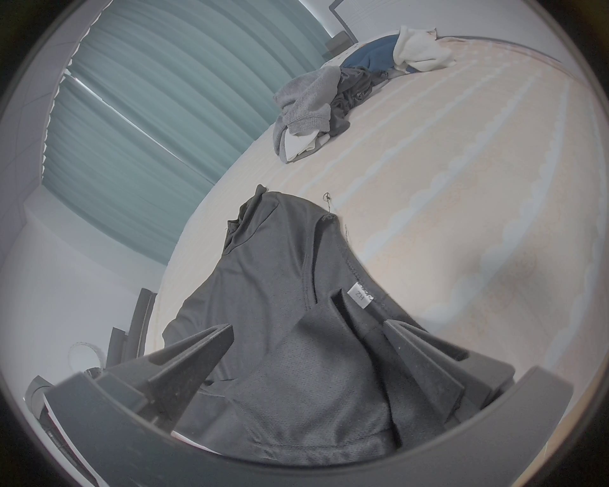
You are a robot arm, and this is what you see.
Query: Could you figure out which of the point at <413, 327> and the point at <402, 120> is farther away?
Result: My answer is the point at <402, 120>.
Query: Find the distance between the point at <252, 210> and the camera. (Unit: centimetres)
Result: Looks like 31.8 cm.
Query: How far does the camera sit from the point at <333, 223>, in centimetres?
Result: Around 17.6 cm.
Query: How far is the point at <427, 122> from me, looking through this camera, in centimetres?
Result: Close to 15.6 cm.
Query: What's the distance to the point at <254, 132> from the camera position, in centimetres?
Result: It's 124.1 cm away.
